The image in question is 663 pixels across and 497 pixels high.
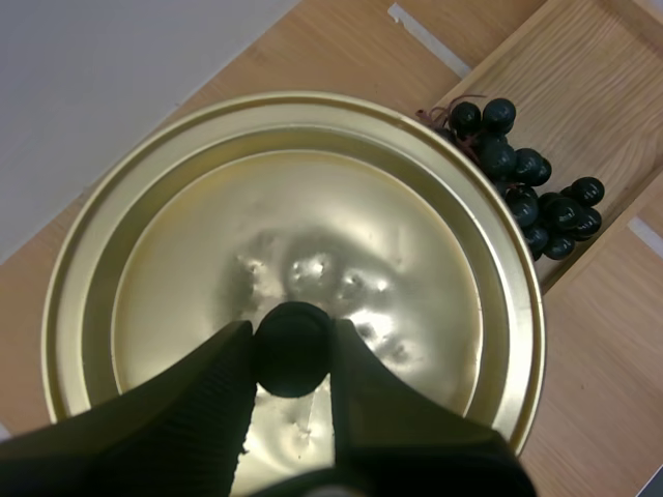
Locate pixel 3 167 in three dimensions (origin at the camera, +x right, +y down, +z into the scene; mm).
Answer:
(-262, -63, 312)

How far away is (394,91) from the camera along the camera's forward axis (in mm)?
328

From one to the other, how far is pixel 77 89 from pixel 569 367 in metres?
0.44

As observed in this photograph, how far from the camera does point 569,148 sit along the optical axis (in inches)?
12.34

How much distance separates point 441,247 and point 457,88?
0.20 metres

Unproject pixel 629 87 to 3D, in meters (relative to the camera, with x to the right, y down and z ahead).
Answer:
(0.234, -0.129, 0.321)

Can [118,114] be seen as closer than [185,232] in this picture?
No

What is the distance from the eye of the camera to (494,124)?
265 millimetres

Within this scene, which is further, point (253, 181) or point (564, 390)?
point (564, 390)

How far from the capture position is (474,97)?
318 mm

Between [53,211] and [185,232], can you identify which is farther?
[53,211]

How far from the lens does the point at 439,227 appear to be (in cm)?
15.5

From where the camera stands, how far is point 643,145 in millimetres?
315

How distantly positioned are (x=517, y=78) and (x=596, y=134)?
7.6 cm

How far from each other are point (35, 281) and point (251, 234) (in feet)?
0.81

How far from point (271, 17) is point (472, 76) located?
171 mm

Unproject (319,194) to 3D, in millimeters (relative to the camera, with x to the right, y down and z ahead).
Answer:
(-7, -20, 155)

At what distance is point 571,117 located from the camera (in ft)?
1.04

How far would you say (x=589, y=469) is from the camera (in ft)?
0.94

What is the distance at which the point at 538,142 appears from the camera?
1.030 ft

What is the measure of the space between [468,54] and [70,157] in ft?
1.09
